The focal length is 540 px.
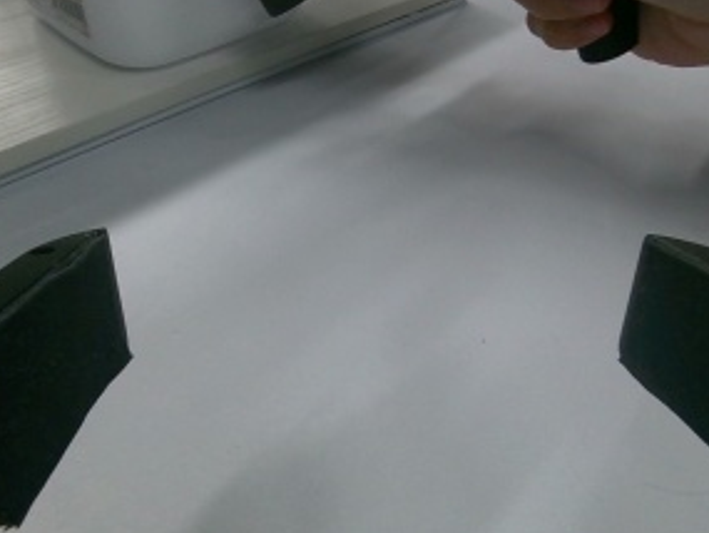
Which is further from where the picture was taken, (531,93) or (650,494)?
(531,93)

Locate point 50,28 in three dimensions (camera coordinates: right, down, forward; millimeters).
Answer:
(-145, -114, 251)

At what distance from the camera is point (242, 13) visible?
25.1 centimetres

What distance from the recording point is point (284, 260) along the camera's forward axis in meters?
0.193

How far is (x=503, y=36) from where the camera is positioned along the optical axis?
0.335 meters

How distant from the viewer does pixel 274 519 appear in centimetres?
13.4

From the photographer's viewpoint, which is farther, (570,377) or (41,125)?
(41,125)

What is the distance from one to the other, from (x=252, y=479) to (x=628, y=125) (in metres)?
0.255

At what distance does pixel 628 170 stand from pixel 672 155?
3.2 centimetres

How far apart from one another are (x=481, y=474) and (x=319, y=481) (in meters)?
0.044

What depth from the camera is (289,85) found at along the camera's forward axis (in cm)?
27.1

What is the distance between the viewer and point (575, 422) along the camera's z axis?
16.3 centimetres

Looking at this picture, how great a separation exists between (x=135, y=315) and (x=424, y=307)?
9.5cm

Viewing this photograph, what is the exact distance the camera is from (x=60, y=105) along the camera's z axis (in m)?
0.211

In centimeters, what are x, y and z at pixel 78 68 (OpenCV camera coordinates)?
(-12.1, -8.7, 23.1)

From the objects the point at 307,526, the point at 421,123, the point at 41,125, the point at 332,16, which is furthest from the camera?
the point at 332,16

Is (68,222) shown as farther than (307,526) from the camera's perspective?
Yes

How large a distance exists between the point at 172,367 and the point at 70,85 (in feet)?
0.457

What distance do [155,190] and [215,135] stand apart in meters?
0.043

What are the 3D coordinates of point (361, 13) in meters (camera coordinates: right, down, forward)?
(0.004, -0.140, 0.298)

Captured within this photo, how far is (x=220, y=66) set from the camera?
0.245m

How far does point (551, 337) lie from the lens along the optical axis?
18.4cm

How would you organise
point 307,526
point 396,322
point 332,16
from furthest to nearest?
point 332,16
point 396,322
point 307,526
